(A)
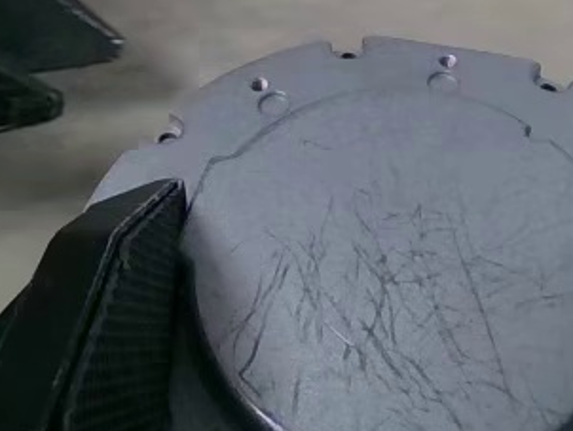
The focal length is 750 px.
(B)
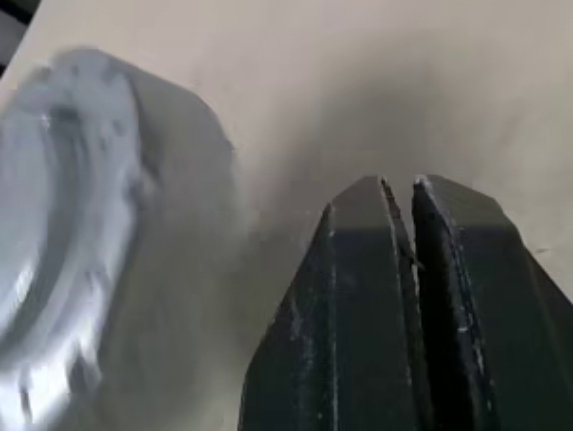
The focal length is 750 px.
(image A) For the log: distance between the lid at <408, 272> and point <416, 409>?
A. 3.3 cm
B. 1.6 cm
B

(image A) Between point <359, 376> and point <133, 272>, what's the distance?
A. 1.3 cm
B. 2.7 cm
B

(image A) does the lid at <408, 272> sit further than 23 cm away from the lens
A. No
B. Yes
A

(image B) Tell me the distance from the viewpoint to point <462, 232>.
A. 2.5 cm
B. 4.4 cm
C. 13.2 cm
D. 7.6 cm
D

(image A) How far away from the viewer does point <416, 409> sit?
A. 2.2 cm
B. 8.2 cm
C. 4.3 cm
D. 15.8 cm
B

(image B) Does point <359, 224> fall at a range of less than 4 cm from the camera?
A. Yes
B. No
B

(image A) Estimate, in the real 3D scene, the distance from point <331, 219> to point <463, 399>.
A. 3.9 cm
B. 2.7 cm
B

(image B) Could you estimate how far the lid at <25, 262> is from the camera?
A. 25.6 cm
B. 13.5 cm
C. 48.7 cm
B

